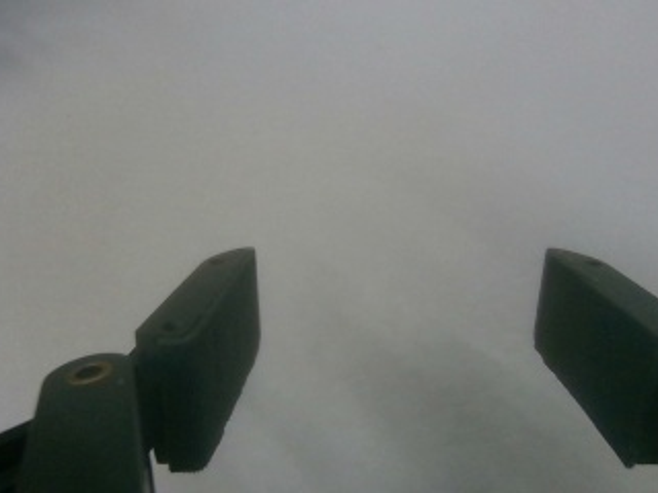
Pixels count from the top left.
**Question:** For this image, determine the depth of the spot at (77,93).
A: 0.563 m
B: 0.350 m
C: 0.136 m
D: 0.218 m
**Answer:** D

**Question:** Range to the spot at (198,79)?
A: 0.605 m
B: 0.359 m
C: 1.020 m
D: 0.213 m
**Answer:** D

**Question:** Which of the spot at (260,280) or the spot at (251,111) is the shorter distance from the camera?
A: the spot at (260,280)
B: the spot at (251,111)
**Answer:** A

